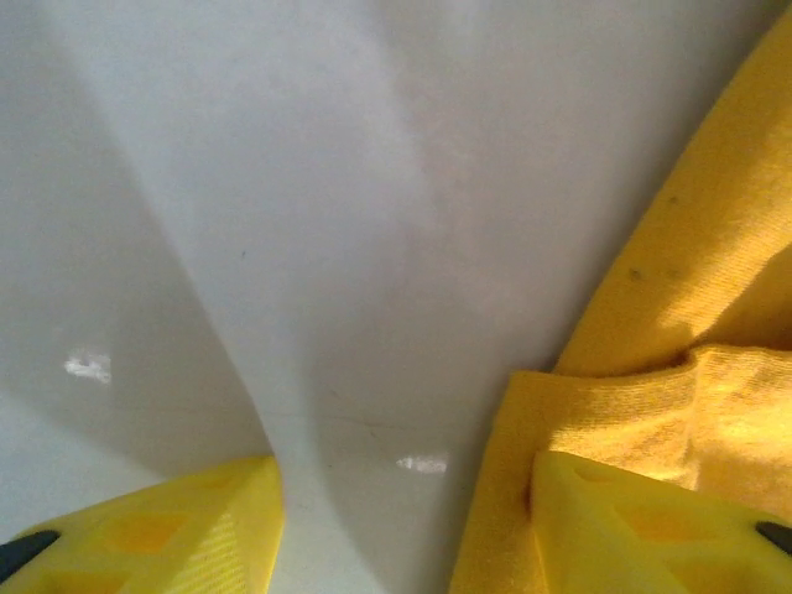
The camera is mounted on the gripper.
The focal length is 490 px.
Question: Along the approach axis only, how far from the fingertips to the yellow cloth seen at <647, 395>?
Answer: 0.2in

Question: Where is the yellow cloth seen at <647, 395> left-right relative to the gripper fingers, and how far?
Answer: 1.8in right

